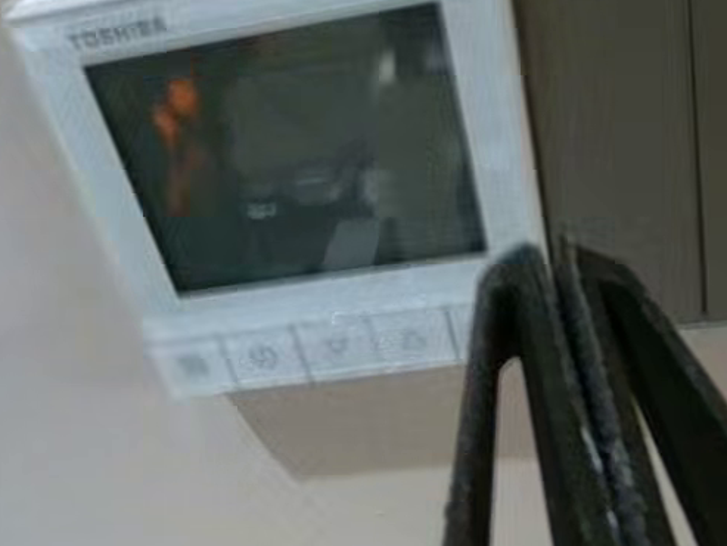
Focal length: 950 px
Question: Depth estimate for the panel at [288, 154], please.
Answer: Approximately 18cm.

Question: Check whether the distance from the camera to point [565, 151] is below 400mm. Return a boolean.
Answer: True

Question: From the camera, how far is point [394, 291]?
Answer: About 19cm.

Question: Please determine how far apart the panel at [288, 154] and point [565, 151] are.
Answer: It's about 5cm.

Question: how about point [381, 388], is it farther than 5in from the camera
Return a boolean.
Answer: True

